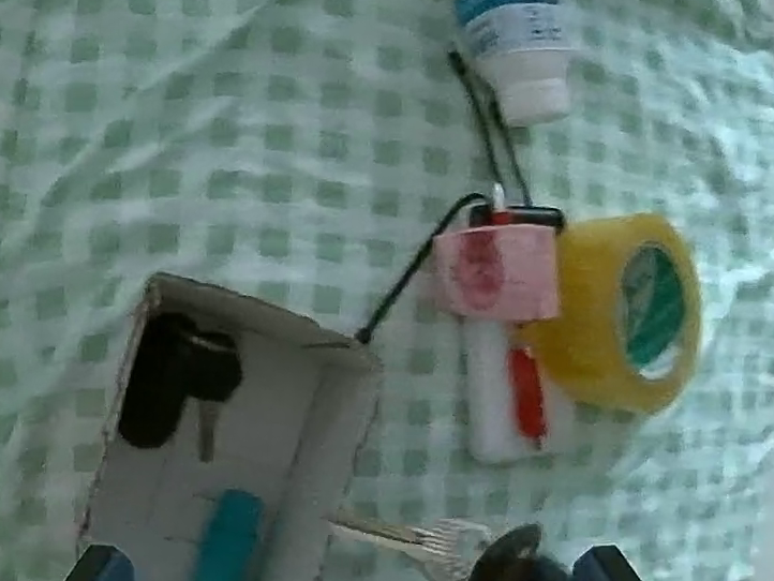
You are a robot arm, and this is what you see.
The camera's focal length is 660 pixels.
On screen, relative to the teal case @ (225, 561), is the green checked cloth @ (192, 76) up or down?
Up.
Is the pink box @ (500, 270) narrow enough to fit between fingers with a 0.9 inches opening? True or false?
False.
Would the white tube have to shift to the right or to the left to be centred horizontally in the shot?
Left.
